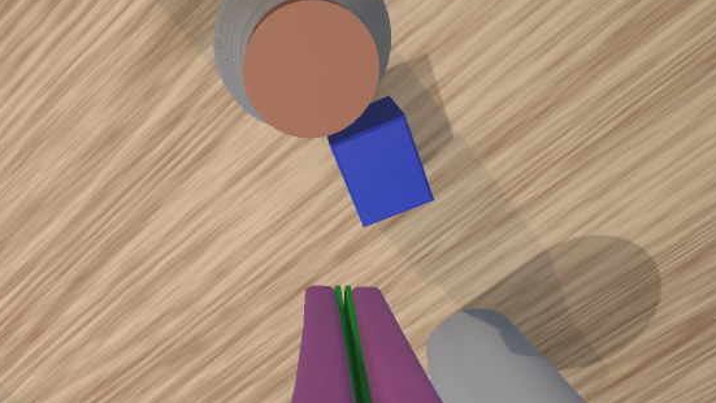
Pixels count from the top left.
Q: remaining TCP advance to the block seen at (381,163) in centimetres?
A: 13.8
Q: Compare the cup seen at (517,393) and the bottle seen at (303,40): which is nearer the fingertips?
A: bottle
Q: Please report the left/right offset of the block seen at (381,163) from the gripper. (in centimetres)
A: right by 2.9
Q: In the left-right direction, how far is point (504,222) from the fingers in centimetres?
A: right by 10.2
Q: Should the TCP slide left or right to align with point (695,172)?
A: right
